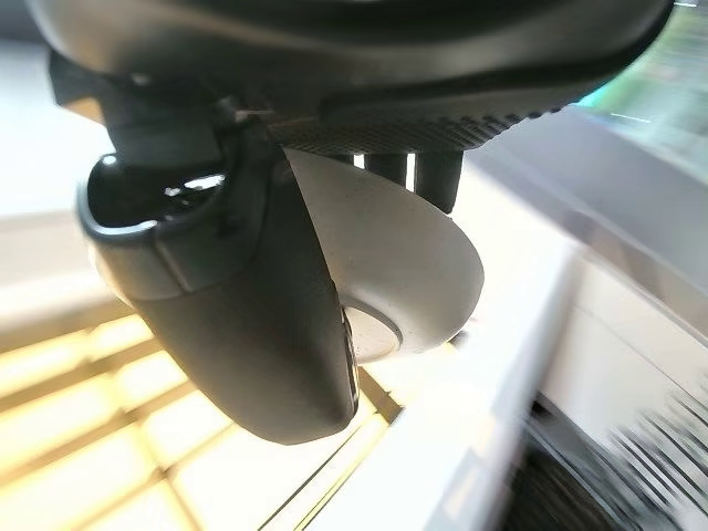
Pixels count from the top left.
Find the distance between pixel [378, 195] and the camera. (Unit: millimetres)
About 97 mm
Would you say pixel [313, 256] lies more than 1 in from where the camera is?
Yes
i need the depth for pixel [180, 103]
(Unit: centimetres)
About 4.7 cm
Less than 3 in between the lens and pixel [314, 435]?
No
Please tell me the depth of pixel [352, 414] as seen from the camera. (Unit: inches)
About 4.0 in
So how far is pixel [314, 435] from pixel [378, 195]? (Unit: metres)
About 0.073 m
